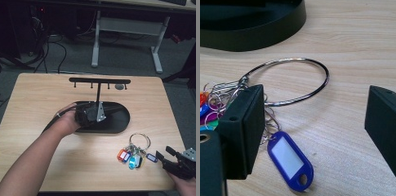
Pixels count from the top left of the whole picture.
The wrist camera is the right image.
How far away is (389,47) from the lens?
8.84 inches

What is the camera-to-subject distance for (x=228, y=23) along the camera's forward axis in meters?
0.33

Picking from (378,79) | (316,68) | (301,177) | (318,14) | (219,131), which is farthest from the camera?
(318,14)

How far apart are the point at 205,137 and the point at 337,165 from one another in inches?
3.93

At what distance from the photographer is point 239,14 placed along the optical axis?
0.35 m

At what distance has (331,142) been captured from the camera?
0.16 meters

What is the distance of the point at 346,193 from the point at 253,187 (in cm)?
6.2

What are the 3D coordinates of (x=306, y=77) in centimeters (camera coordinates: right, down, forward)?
(0.9, -2.0, 21.1)

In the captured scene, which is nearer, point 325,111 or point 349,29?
point 325,111

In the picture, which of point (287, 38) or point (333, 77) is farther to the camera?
point (287, 38)

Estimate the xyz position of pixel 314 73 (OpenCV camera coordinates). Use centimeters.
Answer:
(1.8, -2.6, 21.4)

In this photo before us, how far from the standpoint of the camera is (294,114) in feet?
0.59

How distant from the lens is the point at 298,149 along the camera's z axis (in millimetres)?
143

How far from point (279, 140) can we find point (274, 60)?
0.12 meters

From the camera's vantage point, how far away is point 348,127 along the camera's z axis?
0.535 ft

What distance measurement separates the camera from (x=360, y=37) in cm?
24.8

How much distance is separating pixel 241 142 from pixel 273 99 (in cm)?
12.5
